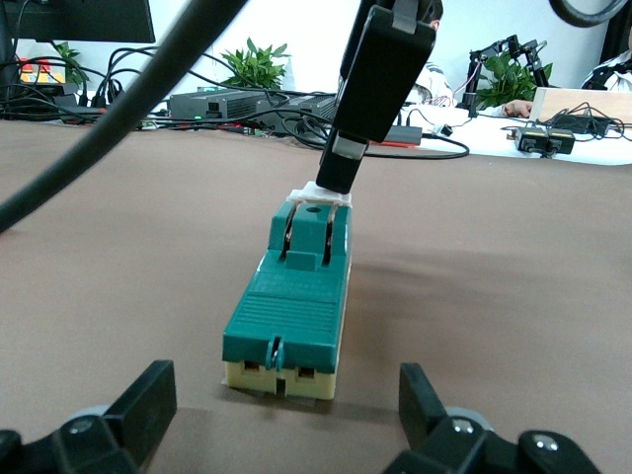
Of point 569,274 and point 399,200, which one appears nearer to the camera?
point 569,274

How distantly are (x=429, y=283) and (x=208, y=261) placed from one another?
14.4 cm

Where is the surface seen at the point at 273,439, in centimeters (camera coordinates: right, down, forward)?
(-1.7, 7.1, 13.7)

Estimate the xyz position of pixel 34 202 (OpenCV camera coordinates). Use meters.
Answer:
(-0.111, -0.015, 0.148)

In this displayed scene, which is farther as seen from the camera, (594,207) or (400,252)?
(594,207)

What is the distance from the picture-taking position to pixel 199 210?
339 mm

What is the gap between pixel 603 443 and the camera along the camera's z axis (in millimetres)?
140

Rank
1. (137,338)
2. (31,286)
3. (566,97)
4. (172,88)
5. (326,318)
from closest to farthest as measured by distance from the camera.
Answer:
(172,88), (326,318), (137,338), (31,286), (566,97)

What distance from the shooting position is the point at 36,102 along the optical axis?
0.76 metres

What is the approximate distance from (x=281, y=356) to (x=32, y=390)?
10.3cm

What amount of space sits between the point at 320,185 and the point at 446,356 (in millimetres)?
125

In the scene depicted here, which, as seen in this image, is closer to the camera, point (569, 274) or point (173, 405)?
point (173, 405)

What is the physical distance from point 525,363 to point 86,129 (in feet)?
2.46

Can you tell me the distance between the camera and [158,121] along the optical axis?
69.4 centimetres

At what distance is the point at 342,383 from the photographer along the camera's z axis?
0.16 metres

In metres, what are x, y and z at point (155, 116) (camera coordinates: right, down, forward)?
(-0.326, -0.251, 0.759)

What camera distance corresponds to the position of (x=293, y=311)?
16.0 centimetres

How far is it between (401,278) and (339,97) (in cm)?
11.6

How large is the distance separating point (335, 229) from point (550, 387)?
12.1cm

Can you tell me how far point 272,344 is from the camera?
0.470 ft

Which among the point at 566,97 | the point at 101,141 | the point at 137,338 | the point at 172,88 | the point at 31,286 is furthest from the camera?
the point at 566,97

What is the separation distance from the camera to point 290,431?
0.14m

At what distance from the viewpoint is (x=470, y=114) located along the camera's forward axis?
1110 mm
